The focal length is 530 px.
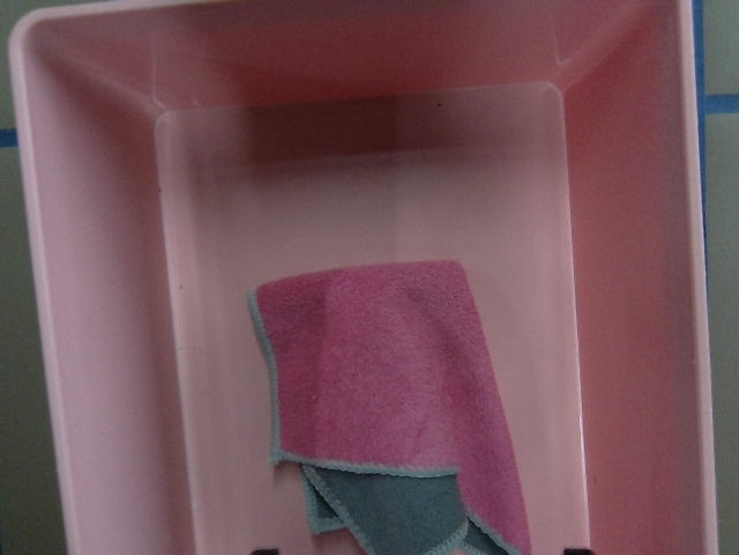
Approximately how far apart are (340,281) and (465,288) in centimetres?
6.6

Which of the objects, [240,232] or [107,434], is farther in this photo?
[240,232]

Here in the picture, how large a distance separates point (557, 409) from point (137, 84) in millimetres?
276

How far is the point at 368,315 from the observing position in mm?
261

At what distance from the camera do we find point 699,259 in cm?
19.7

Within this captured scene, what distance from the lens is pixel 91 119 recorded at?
0.234 m

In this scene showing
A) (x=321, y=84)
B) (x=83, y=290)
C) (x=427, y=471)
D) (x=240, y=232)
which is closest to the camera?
(x=83, y=290)

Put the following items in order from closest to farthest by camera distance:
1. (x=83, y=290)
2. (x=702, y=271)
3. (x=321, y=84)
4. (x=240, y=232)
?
(x=702, y=271), (x=83, y=290), (x=321, y=84), (x=240, y=232)

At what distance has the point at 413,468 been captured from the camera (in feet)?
0.816

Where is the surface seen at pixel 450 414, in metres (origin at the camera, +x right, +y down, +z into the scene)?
(0.041, 0.071, 0.275)

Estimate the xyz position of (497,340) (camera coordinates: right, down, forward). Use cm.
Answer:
(7.1, 3.6, 29.9)

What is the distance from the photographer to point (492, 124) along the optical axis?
0.955 feet

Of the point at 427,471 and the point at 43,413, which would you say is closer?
the point at 427,471

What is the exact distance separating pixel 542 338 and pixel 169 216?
0.713 ft

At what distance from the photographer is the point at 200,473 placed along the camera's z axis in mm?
301

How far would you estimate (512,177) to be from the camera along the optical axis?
293 mm

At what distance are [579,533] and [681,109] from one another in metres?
0.234

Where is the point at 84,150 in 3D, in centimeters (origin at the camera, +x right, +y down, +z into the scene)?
(-12.2, -5.3, 22.7)

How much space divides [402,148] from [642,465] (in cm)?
19.5

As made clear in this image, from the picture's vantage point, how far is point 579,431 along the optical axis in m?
0.301

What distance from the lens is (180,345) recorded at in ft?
0.976

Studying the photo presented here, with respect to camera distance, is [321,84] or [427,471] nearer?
[427,471]

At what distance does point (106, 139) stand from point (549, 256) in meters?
0.232
